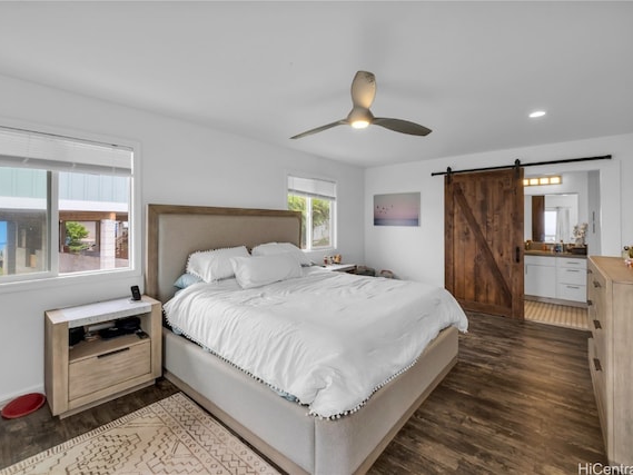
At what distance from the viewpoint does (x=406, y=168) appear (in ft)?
18.0

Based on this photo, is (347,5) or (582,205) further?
(582,205)

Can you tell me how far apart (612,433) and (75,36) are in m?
3.83

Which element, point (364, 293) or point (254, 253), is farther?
point (254, 253)

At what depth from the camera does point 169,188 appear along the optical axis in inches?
126

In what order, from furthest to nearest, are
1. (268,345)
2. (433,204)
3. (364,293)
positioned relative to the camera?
(433,204)
(364,293)
(268,345)

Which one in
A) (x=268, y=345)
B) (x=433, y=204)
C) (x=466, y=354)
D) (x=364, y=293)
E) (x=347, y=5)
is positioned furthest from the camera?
(x=433, y=204)

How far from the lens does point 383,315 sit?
82.6 inches

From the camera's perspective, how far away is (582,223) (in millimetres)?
5415

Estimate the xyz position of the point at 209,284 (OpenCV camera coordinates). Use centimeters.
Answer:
(-102, 45, 287)

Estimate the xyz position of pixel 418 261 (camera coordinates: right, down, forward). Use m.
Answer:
(1.81, 0.44, 5.41)

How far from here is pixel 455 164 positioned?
4.95m

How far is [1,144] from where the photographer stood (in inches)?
89.3

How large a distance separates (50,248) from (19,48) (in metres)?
1.48

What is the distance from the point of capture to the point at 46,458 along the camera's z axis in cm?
180

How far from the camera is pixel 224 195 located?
3680 mm

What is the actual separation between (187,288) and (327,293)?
130cm

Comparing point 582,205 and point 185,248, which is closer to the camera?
point 185,248

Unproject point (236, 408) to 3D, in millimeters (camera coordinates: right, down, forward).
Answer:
(-530, 1131, 1996)

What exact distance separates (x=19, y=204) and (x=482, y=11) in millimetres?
3477

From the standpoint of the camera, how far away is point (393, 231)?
5694 millimetres

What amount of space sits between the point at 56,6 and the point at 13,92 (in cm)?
124

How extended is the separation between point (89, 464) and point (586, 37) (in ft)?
12.7
